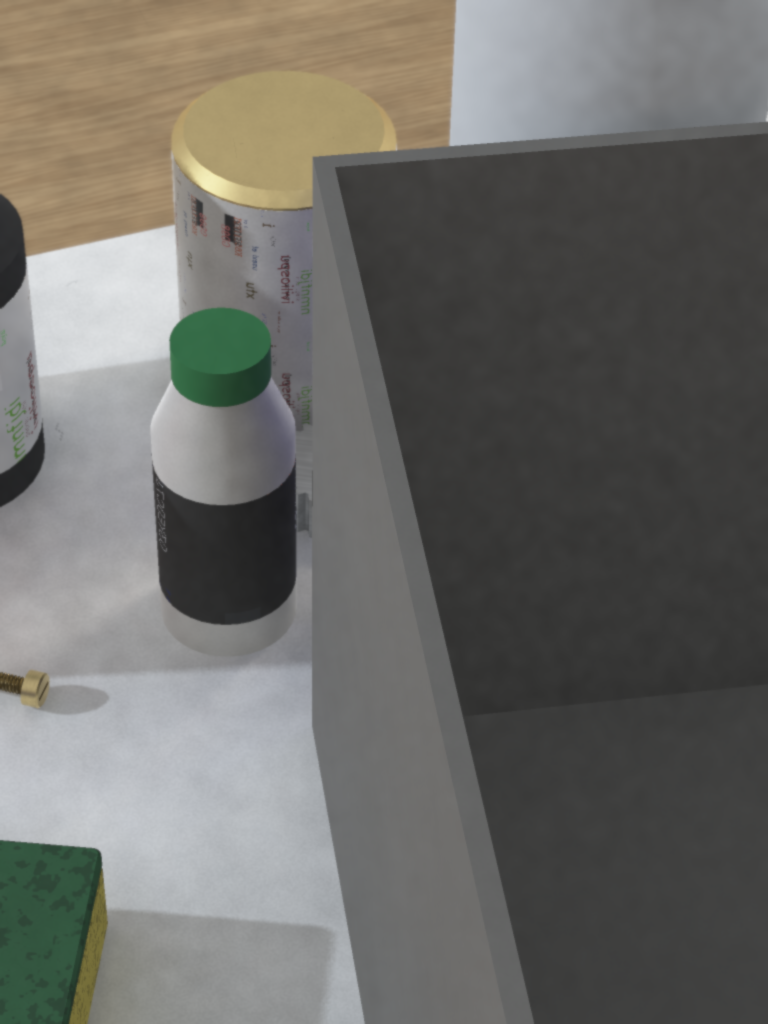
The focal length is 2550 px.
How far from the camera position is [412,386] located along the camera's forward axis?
69.6 cm

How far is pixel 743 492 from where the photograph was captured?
74.6 cm

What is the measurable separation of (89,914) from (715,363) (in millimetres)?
231

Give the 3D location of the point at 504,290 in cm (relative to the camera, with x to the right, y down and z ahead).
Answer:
(3.2, -5.9, 67.7)

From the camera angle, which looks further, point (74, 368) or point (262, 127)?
point (74, 368)

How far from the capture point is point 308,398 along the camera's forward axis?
0.870 metres

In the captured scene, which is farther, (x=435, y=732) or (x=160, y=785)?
(x=160, y=785)

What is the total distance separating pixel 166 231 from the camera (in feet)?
3.187

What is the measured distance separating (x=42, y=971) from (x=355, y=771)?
3.98 inches

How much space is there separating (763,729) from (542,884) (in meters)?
0.094

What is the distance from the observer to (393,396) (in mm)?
698

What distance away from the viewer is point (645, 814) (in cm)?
77.1

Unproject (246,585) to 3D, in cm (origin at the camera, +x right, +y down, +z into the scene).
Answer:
(-4.3, 2.3, 79.6)

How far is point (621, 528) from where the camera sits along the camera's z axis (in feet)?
2.457

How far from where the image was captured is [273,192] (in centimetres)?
81.2

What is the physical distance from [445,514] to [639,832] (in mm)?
117

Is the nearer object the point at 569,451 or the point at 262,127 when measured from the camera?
the point at 569,451
